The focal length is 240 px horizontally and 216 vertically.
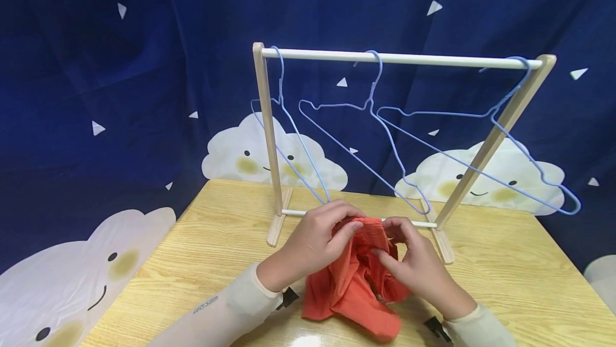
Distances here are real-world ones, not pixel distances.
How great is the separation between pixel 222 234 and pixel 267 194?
0.19 meters

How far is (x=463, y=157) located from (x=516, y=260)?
0.30 meters

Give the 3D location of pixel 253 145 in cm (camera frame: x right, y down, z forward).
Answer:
(-15.8, -9.1, 70.3)

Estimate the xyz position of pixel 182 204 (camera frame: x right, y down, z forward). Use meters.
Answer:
(-0.343, 0.095, 0.655)

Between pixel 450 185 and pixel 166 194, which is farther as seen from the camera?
pixel 450 185

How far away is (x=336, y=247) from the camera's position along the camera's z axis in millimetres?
341

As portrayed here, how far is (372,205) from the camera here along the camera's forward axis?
2.330ft

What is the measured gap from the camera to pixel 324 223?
1.085 ft

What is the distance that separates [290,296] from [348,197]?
412mm

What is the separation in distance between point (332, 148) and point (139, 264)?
54.5 cm

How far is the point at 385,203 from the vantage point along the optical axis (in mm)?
719

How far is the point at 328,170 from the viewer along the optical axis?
711 millimetres

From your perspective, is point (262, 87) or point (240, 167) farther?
point (240, 167)

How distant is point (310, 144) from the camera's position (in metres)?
0.66

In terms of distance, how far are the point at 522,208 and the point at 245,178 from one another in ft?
2.74

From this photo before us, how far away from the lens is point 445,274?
0.37m

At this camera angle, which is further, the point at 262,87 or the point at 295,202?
the point at 295,202

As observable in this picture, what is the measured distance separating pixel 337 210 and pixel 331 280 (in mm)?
219

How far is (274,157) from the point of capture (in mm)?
525

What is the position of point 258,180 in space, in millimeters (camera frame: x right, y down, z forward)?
(-159, 24, 779)

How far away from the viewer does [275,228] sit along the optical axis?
61.4 cm

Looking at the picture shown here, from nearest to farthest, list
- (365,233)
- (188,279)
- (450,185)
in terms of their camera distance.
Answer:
(365,233)
(188,279)
(450,185)

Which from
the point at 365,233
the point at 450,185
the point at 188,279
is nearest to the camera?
the point at 365,233
